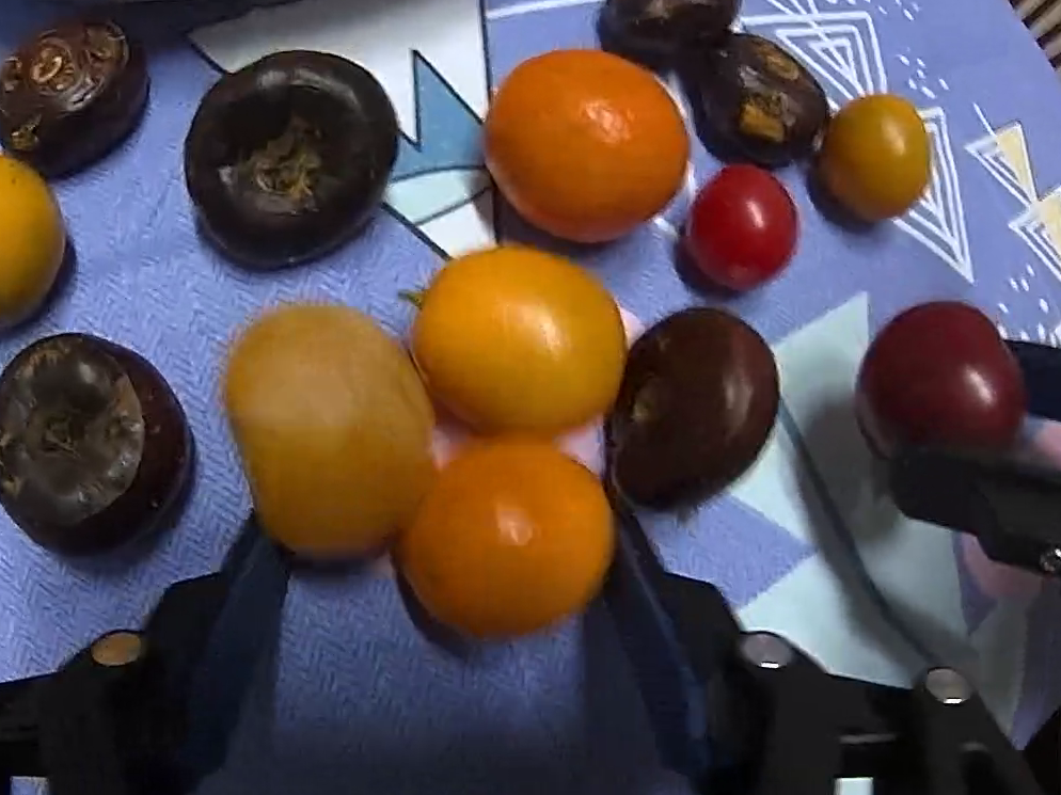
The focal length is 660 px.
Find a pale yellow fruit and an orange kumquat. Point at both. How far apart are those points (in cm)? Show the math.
Pale yellow fruit: at (328, 432), depth ≈ 9.2 cm
Orange kumquat: at (506, 534), depth ≈ 9.7 cm
Difference in the image plane ≈ 3.1 cm
Depth difference = 9.7 − 9.2 = 0.5 cm
Straight-line distance = √(difference in the image plane² + depth difference²) = √(3.1² + 0.5²) = 3.1 cm
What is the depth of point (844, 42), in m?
0.195
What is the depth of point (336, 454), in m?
0.093
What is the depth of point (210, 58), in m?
0.152
